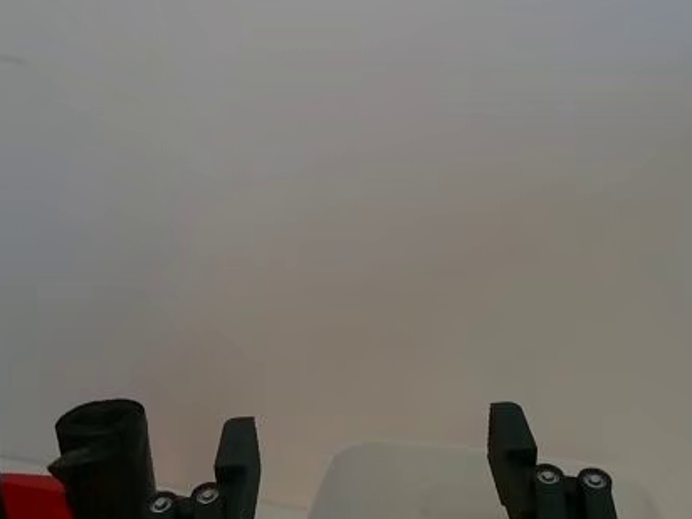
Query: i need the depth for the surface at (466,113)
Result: approx. 41.0 centimeters
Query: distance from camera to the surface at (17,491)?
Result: approx. 46.5 centimeters
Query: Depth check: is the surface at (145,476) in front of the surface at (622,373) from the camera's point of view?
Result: yes
